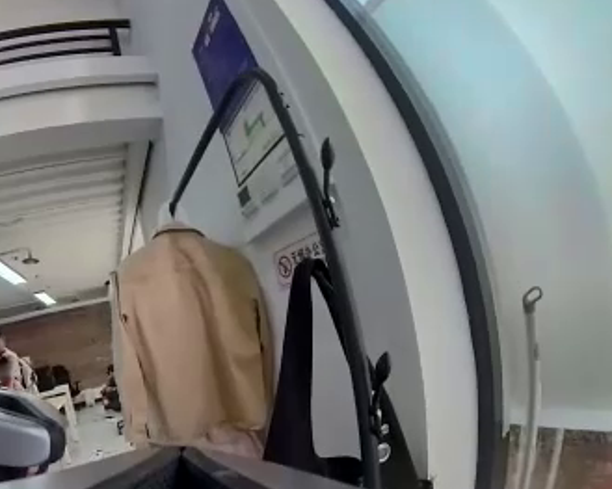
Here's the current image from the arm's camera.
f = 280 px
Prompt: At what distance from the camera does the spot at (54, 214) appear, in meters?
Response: 2.263 meters

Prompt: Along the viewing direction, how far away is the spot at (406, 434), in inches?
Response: 21.0 inches

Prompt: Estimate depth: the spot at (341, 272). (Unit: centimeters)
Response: 40.4 centimeters

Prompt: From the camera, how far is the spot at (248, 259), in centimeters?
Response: 104.9 centimeters

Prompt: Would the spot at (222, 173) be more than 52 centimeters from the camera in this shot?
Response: Yes

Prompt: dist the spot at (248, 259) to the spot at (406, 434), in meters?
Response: 0.756 meters

